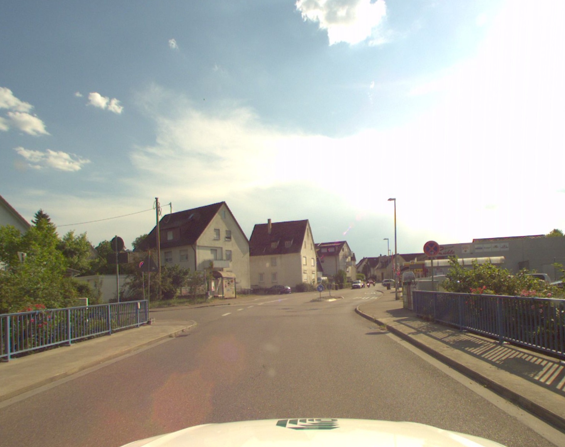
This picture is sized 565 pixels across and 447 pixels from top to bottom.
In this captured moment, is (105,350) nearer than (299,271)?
Yes

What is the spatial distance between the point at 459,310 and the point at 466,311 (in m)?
0.37

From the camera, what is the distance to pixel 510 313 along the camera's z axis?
7.02m

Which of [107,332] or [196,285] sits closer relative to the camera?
[107,332]

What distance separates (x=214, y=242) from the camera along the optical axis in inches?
1877

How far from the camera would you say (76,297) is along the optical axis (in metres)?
15.6

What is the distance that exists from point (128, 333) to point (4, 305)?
384 centimetres

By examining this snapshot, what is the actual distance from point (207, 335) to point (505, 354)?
26.8 ft

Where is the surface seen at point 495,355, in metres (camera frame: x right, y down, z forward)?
(3.74, 2.25, 6.10)

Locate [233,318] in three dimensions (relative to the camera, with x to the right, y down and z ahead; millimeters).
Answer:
(-2194, 4225, 16558)

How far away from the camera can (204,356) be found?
306 inches

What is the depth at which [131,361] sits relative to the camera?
7752mm

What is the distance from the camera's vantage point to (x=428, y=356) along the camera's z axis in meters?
6.84

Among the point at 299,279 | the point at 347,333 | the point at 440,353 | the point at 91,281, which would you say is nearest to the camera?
the point at 440,353

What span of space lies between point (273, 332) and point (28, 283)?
30.7 feet

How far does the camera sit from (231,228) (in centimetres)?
5046

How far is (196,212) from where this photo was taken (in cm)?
5191

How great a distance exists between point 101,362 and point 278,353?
12.6ft

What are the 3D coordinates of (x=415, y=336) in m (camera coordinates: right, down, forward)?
(3.23, 2.68, 8.62)

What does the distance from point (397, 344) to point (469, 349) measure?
1843mm

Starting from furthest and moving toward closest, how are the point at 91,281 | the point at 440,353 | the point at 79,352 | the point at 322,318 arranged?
the point at 91,281
the point at 322,318
the point at 79,352
the point at 440,353

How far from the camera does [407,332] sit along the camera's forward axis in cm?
938
